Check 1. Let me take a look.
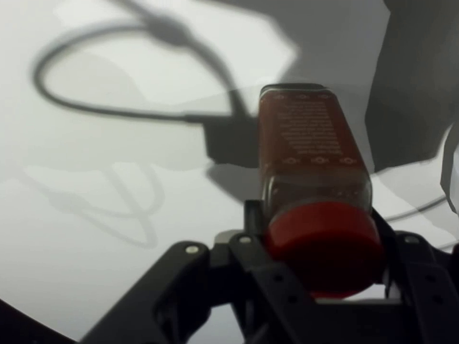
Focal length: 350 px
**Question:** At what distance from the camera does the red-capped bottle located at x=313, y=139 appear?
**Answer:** Looks like 15.5 cm.

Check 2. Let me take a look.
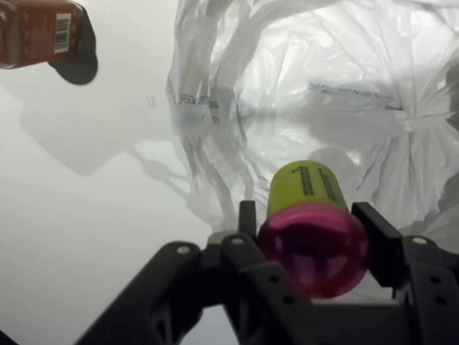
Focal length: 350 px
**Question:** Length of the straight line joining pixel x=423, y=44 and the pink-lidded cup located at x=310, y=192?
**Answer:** Approximately 17.2 cm.

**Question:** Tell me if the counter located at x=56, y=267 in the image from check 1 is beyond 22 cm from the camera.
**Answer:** Yes

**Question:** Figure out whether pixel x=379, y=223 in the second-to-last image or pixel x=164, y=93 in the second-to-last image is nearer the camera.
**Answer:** Pixel x=379, y=223 in the second-to-last image is the nearer one.

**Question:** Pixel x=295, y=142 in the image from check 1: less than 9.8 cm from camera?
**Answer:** No

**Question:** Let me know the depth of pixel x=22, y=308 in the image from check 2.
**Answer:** Depth: 50.9 cm.

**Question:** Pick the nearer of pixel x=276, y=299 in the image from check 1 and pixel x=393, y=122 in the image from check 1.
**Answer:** Pretty sure it's pixel x=276, y=299 in the image from check 1.

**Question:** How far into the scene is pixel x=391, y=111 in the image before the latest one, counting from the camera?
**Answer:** I'd say 20.7 cm.

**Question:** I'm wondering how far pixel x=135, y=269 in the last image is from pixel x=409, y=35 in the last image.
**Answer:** About 36.8 cm.

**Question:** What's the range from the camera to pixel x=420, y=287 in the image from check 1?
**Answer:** Close to 9.1 cm.

